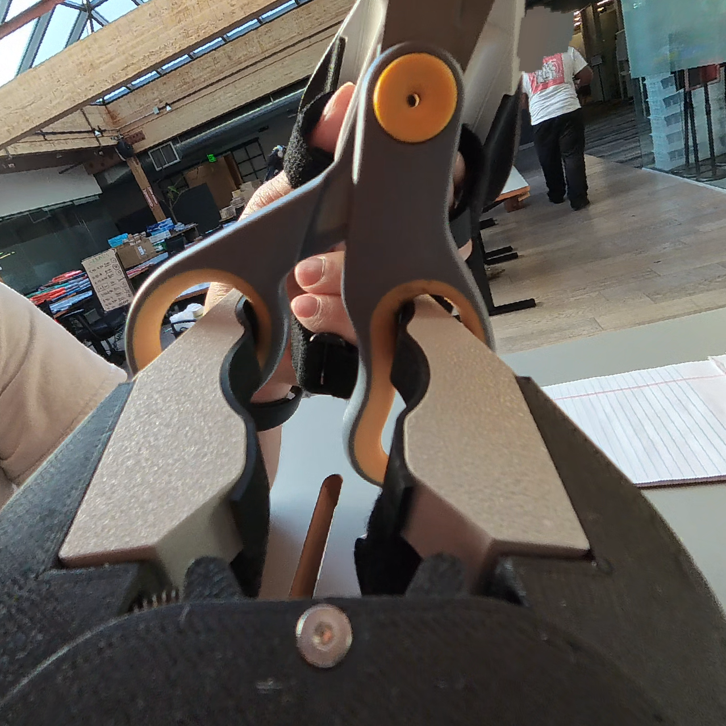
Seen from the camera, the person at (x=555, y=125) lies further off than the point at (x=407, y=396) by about 388cm.
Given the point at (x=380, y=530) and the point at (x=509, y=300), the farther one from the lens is the point at (x=509, y=300).
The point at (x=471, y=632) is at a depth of 5cm.
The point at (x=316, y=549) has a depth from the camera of 36cm.
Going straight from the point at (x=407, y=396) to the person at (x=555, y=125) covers 473cm.
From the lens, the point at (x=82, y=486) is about 7cm away.
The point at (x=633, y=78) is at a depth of 451cm.
